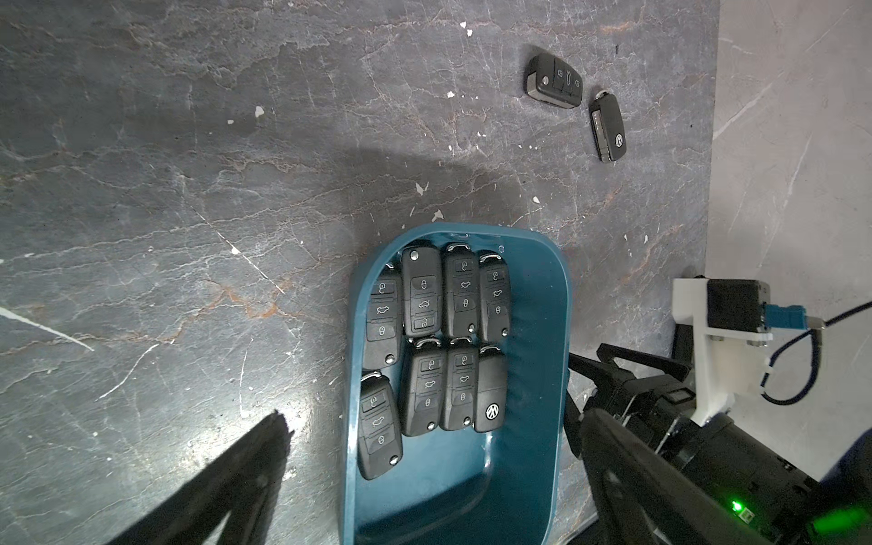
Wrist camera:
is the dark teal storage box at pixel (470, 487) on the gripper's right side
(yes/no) yes
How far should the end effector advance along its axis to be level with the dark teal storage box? Something like 9.7 cm.
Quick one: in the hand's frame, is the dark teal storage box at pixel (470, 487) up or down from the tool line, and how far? It's 20.5 cm down.
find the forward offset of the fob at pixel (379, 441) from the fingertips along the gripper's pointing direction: That'd be 6.9 cm.
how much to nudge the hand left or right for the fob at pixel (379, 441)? Best guess: 3.7 cm left.
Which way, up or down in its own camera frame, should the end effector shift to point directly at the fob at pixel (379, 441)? Down, toward the fob at pixel (379, 441).
